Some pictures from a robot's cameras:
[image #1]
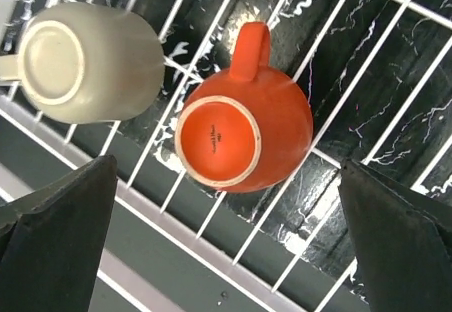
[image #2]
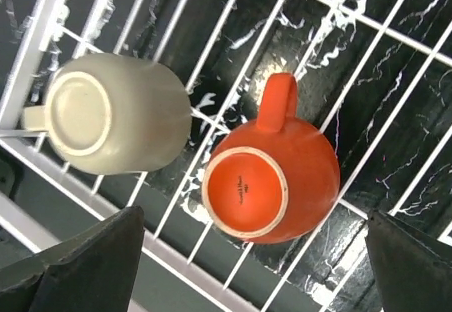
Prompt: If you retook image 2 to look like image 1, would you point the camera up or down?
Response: down

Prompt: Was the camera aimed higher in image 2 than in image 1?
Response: yes

